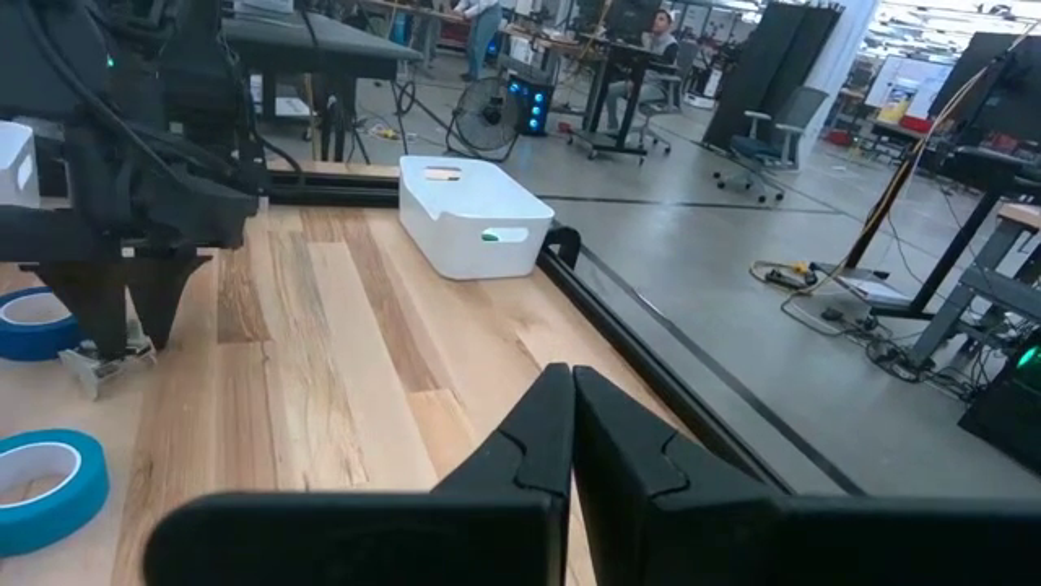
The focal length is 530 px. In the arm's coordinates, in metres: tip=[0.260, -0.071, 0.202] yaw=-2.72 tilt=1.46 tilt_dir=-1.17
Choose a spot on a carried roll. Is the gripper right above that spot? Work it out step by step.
Carried roll: pixel (52, 453)
Going straight down, the gripper lands: below the image
Gap right in the image ≈ -0.231 m
Gap up in the image ≈ 0.125 m
Image right, in the arm's axes = (cos(yaw), sin(yaw)) = (cos(-2.72), sin(-2.72)) = (-0.912, -0.409)
Image up, in the arm's axes = (-sin(yaw), cos(yaw)) = (0.409, -0.912)
Move = gap right × image right + gap up × image up = -0.231 × (-0.912, -0.409) + 0.125 × (0.409, -0.912) = (0.262, -0.020) m
New position = tip + move = (0.260, -0.071) + (0.262, -0.020) = (0.522, -0.091) m
Distance to move = √(0.262² + (-0.020)²) = 0.263 m
Lined up (within 0.02 m)? 0.263 ≥ 0.02, so no
